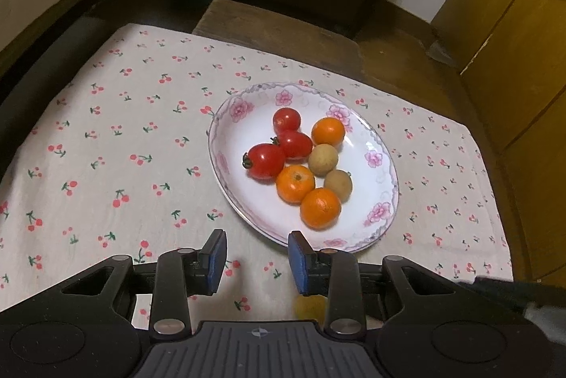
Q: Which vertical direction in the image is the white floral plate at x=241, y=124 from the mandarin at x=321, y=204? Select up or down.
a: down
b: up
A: b
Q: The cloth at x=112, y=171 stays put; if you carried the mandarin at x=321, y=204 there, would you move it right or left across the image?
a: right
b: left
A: b
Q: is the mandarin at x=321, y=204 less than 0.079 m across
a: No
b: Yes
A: b
